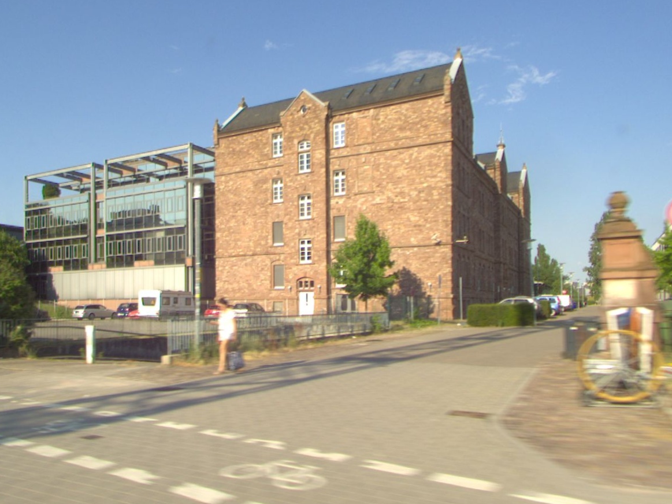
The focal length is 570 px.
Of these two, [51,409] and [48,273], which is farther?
[48,273]

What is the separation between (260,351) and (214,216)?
4334 cm

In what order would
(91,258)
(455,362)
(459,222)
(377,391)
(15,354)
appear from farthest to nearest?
(91,258)
(459,222)
(15,354)
(455,362)
(377,391)

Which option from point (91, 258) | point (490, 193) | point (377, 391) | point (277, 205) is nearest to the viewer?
point (377, 391)

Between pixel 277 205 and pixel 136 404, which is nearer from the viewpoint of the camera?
pixel 136 404

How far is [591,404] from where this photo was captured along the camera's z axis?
28.4 feet

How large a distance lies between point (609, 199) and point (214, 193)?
162ft

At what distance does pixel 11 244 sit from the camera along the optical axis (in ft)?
197

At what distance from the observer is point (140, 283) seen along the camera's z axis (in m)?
57.7

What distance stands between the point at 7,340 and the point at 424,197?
1384 inches

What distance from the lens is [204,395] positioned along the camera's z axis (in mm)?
9304

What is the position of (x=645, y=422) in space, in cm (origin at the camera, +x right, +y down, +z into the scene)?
(393, 212, 770)

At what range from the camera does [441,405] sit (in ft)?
29.1

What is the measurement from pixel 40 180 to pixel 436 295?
171ft

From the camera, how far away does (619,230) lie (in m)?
13.0

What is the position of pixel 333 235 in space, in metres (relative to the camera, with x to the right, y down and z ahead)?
(-0.27, -1.32, 49.39)

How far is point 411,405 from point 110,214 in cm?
5827

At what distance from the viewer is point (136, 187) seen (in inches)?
2321

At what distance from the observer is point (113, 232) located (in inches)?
2352

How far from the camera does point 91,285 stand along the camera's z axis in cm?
6060

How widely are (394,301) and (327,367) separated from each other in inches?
1312

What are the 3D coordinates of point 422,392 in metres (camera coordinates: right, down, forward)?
(1.46, 2.33, 9.89)

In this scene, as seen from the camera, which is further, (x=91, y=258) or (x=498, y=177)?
(x=498, y=177)
